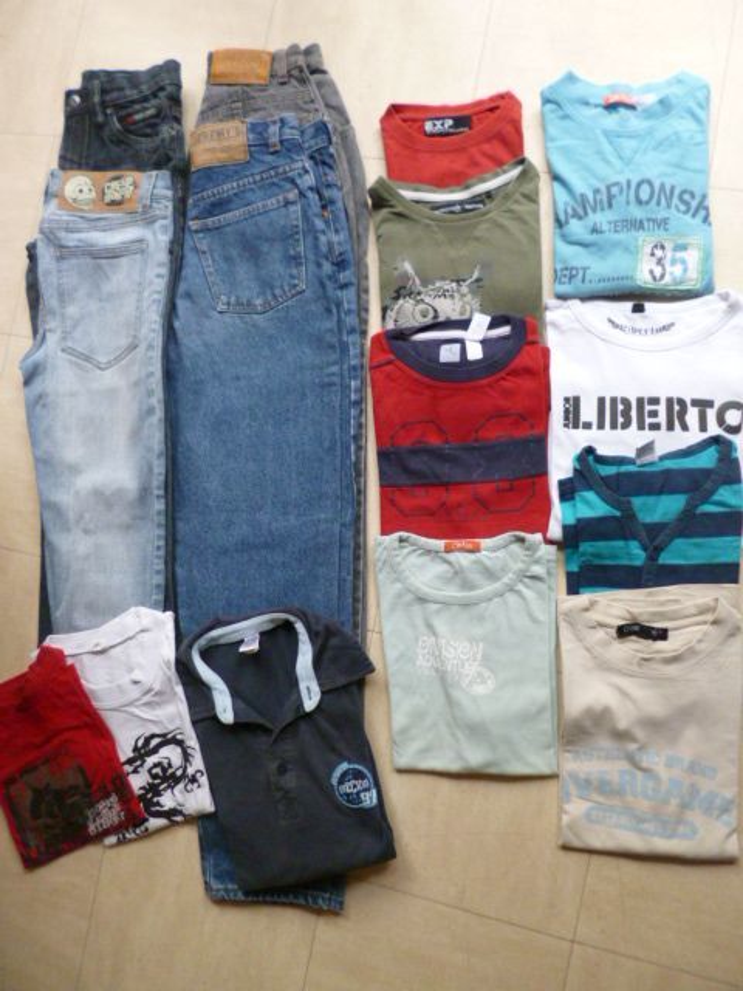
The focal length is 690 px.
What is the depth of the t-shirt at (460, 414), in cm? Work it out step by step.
Edges: (460, 321), (460, 541)
True span ≈ 27.3 cm
Apparent span = 541 − 321 = 220 px
Distance from the camera = focal length × true span ÷ apparent span = 690 × 27.3 ÷ 220 = 85.6 cm
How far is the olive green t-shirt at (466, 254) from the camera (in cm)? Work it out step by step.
Edges: (375, 243), (540, 243)
True span ≈ 21.0 cm
Apparent span = 540 − 375 = 165 px
Distance from the camera = focal length × true span ÷ apparent span = 690 × 21.0 ÷ 165 = 87.8 cm
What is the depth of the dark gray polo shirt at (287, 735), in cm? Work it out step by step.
Edges: (260, 613), (329, 881)
True span ≈ 33.3 cm
Apparent span = √((329 − 260)² + (881 − 613)²) = 277 px
Distance from the camera = focal length × true span ÷ apparent span = 690 × 33.3 ÷ 277 = 82.9 cm
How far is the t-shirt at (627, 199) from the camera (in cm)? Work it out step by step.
Edges: (630, 85), (631, 300)
True span ≈ 26.5 cm
Apparent span = √((631 − 630)² + (300 − 85)²) = 215 px
Distance from the camera = focal length × true span ÷ apparent span = 690 × 26.5 ÷ 215 = 85.0 cm
